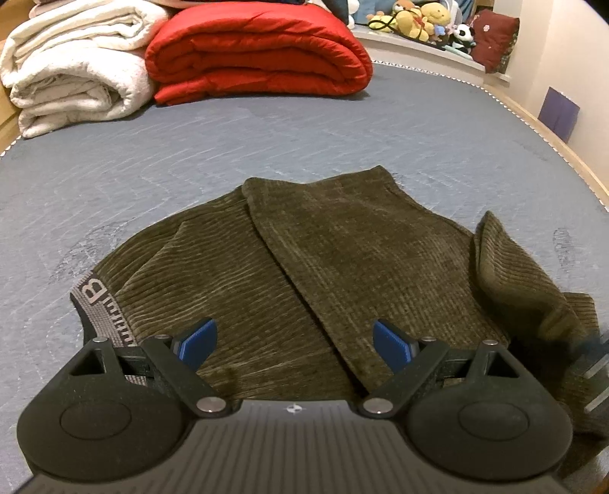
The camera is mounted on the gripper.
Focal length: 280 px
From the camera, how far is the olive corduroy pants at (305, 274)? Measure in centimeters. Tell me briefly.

It's about 28 centimetres away.

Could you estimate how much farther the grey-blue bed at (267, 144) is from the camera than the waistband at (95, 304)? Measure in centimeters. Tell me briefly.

I'd say 25 centimetres.

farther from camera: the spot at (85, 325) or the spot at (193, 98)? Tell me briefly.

The spot at (193, 98), by depth.

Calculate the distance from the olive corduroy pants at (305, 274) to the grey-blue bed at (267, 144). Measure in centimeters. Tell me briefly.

Around 30 centimetres, point to point.

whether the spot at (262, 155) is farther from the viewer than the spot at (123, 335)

yes

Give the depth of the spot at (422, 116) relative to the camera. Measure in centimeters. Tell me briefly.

The camera is 64 centimetres from the spot at (422, 116).

